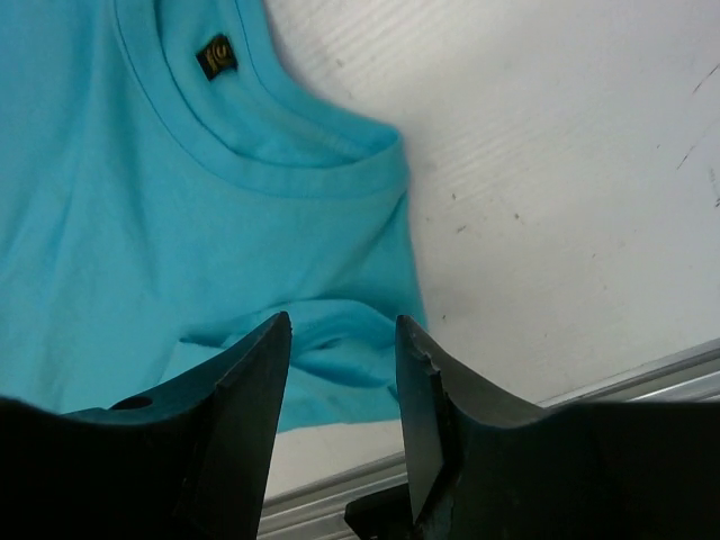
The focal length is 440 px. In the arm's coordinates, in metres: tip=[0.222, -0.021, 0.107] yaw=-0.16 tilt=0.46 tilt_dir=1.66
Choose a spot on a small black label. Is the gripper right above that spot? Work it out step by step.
Small black label: pixel (216, 56)
Spot straight below the gripper: (370, 229)
Gap right in the image ≈ -0.073 m
Gap up in the image ≈ 0.083 m
Image right, in the arm's axes = (cos(yaw), sin(yaw)) = (cos(-0.16), sin(-0.16)) = (0.987, -0.159)
Image up, in the arm's axes = (-sin(yaw), cos(yaw)) = (0.159, 0.987)
Move = gap right × image right + gap up × image up = -0.073 × (0.987, -0.159) + 0.083 × (0.159, 0.987) = (-0.059, 0.094) m
Goal = tip + move = (0.222, -0.021) + (-0.059, 0.094) = (0.163, 0.073) m
Length of the move = √((-0.059)² + 0.094²) = 0.111 m
Lined up (within 0.02 m)? 0.111 ≥ 0.02, so no
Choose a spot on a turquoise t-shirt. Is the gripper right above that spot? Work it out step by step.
Turquoise t-shirt: pixel (181, 207)
Spot straight below the gripper: (370, 229)
Gap right in the image ≈ -0.105 m
Gap up in the image ≈ 0.008 m
Image right, in the arm's axes = (cos(yaw), sin(yaw)) = (cos(-0.16), sin(-0.16)) = (0.987, -0.159)
Image up, in the arm's axes = (-sin(yaw), cos(yaw)) = (0.159, 0.987)
Move = gap right × image right + gap up × image up = -0.105 × (0.987, -0.159) + 0.008 × (0.159, 0.987) = (-0.102, 0.025) m
Goal = tip + move = (0.222, -0.021) + (-0.102, 0.025) = (0.120, 0.004) m
Length of the move = √((-0.102)² + 0.025²) = 0.105 m
Lined up (within 0.02 m)? 0.105 ≥ 0.02, so no
